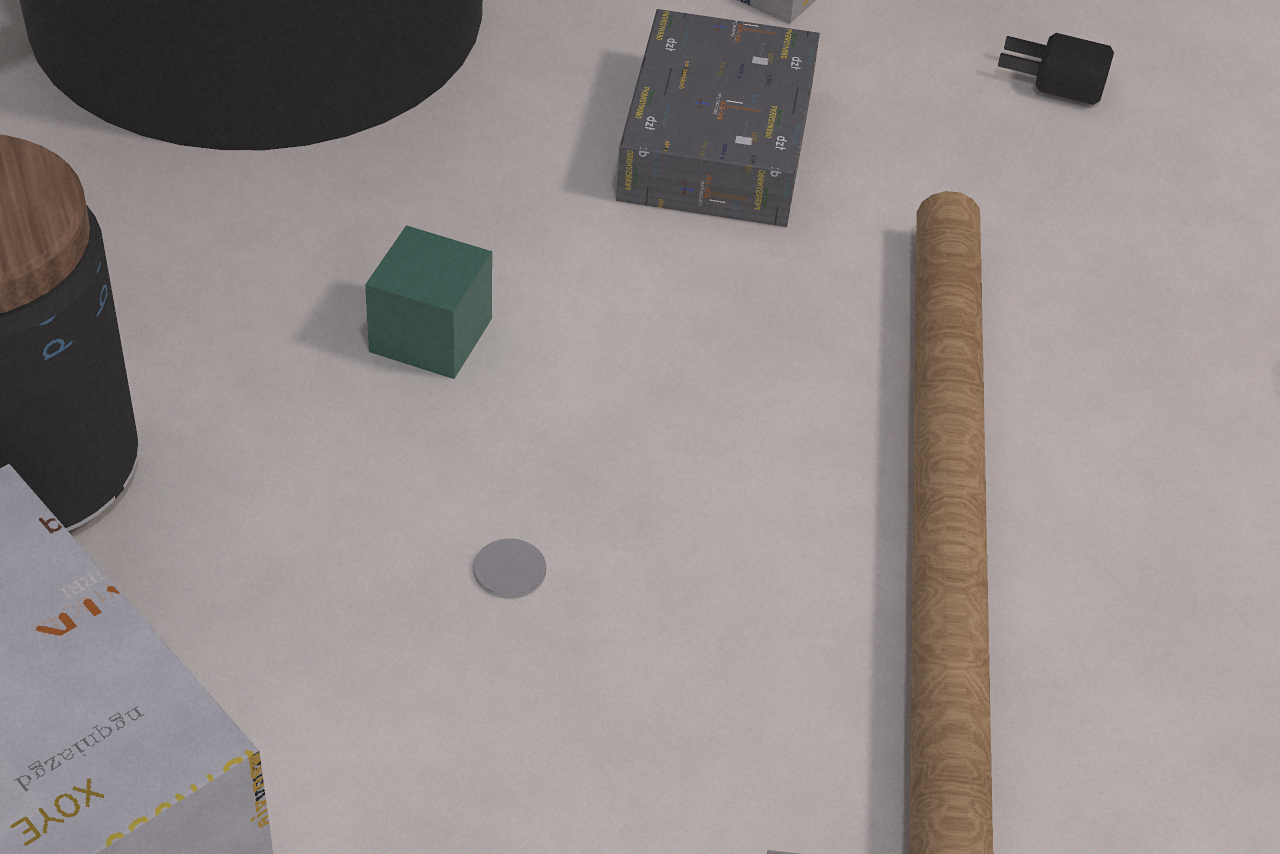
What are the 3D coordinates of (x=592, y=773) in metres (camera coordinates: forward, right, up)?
(0.653, -0.015, -0.108)

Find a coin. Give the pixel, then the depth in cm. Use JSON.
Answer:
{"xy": [509, 568], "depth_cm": 70.4}

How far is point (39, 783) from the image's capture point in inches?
22.57

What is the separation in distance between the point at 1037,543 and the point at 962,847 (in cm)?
14.7

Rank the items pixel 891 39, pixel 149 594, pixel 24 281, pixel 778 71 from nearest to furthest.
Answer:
pixel 24 281 < pixel 149 594 < pixel 778 71 < pixel 891 39

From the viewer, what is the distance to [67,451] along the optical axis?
0.674 m

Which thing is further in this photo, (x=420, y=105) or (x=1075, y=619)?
(x=420, y=105)

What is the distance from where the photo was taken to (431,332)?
0.751 meters

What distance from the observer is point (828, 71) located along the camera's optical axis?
0.899 metres

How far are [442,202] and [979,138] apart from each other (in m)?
0.226

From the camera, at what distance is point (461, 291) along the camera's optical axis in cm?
74.6

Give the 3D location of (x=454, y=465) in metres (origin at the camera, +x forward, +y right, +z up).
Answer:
(0.736, -0.065, -0.013)

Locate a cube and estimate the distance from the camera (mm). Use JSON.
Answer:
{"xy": [429, 301], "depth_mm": 742}

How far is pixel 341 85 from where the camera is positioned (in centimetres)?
83.2

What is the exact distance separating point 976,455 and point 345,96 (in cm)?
29.6

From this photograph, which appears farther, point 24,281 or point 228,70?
point 228,70

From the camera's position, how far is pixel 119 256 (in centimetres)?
79.8

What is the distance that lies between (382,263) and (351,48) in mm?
114

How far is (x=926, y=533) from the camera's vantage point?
0.699 m
